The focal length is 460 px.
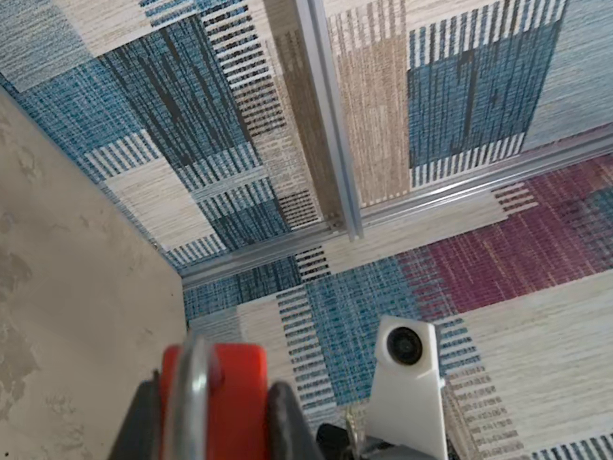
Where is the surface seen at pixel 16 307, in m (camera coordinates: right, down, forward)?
(-0.289, 0.073, 0.428)

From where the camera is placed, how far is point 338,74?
671 millimetres

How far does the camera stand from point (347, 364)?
0.908m

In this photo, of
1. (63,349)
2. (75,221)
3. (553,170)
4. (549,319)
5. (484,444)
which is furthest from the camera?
(553,170)

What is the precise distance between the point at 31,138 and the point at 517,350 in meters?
0.813

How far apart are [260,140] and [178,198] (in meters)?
0.188

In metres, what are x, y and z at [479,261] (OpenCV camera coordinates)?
(0.307, 0.043, 0.943)

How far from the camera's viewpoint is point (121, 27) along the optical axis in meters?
0.503

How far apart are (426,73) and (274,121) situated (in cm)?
23.8

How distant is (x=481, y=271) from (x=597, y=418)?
0.242 meters

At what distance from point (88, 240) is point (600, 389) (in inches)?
31.10

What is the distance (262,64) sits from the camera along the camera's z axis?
2.023ft

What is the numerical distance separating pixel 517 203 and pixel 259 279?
52.8 cm

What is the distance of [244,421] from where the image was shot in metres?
0.090

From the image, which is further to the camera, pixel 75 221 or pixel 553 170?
pixel 553 170

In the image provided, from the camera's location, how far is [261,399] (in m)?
0.092

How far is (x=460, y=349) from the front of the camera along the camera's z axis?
2.906 ft

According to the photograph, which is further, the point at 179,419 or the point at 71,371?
the point at 71,371

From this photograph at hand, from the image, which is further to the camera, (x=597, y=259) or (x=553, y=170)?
(x=553, y=170)

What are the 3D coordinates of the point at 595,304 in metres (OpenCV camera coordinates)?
(0.458, 0.100, 0.881)

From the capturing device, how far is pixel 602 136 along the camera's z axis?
971 millimetres

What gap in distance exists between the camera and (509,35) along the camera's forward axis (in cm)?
68.6

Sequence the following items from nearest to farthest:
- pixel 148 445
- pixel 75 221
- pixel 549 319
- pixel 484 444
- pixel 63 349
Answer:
pixel 148 445, pixel 63 349, pixel 75 221, pixel 484 444, pixel 549 319
